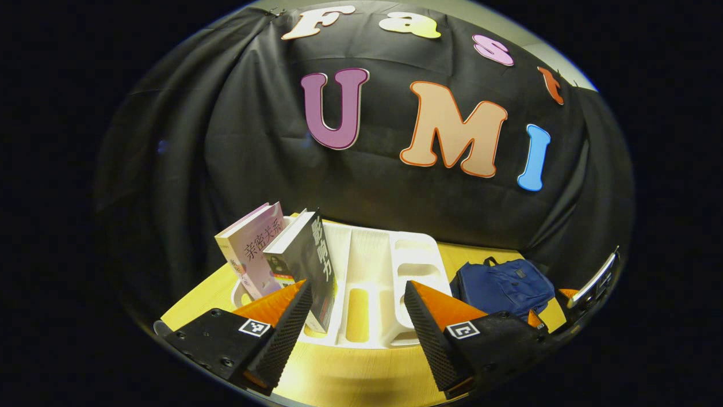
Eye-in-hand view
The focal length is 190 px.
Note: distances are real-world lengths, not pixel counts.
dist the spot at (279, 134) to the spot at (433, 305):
0.68 metres.
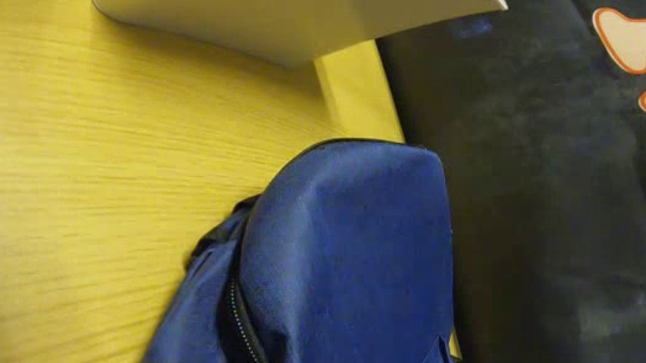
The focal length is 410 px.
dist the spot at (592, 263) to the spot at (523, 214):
0.12 metres.
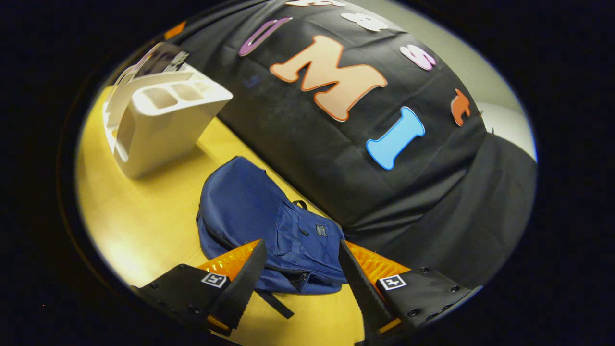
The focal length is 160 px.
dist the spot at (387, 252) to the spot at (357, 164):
0.54 metres.
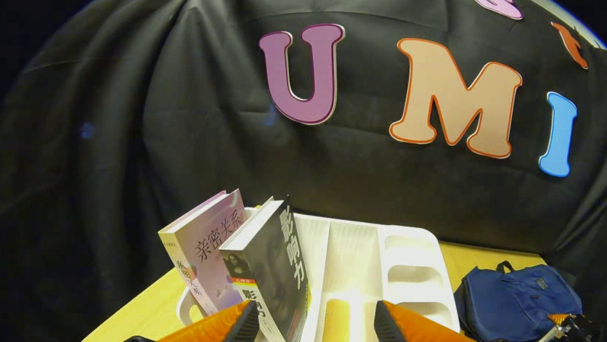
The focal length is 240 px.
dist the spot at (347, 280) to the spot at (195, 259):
0.31 metres.
